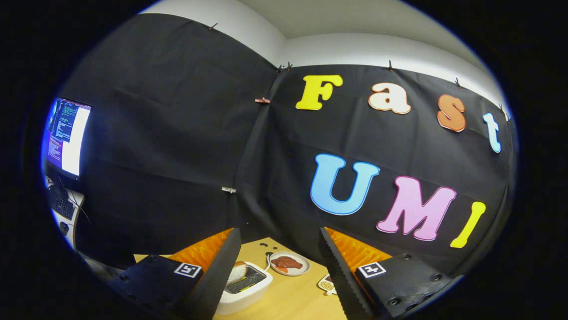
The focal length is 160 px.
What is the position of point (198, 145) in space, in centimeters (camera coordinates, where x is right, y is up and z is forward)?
(-45.5, 9.0, 78.0)

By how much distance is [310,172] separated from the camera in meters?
0.824

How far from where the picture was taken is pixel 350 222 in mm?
655

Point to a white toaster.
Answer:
(244, 289)

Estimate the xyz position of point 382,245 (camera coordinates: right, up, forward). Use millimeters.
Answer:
(448, -437, 539)

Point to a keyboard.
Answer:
(62, 206)

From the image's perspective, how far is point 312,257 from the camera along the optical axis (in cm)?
70.8

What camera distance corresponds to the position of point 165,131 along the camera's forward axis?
621mm

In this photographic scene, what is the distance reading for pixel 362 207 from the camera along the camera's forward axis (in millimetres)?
643

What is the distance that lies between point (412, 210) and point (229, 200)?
1036mm

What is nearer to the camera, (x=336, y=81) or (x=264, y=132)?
(x=336, y=81)

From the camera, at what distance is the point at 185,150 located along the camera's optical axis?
0.727 metres

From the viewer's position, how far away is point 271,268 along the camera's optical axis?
1.813ft

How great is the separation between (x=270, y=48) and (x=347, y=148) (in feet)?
4.536

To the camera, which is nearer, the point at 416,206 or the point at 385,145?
the point at 416,206

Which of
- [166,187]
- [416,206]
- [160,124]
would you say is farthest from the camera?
[166,187]

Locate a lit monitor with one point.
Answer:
(64,137)

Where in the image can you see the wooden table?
(294, 293)

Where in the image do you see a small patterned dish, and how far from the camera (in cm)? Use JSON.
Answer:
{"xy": [326, 284], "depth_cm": 46.1}

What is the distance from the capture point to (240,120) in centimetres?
96.1

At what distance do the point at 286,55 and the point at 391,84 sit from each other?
3.433 feet

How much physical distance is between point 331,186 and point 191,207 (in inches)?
30.41
